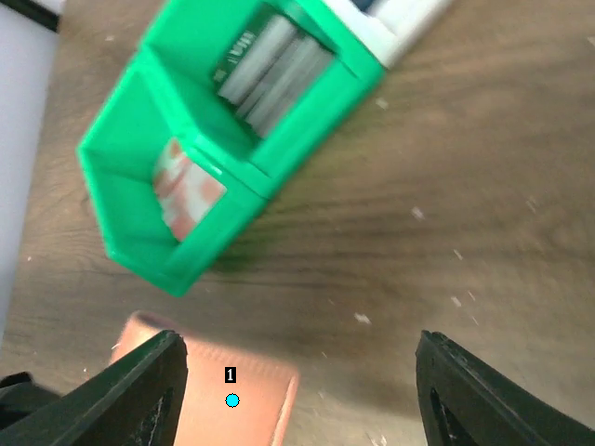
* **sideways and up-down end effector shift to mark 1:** Left: 1.3in and down: 3.3in
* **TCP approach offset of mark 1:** 2.1in
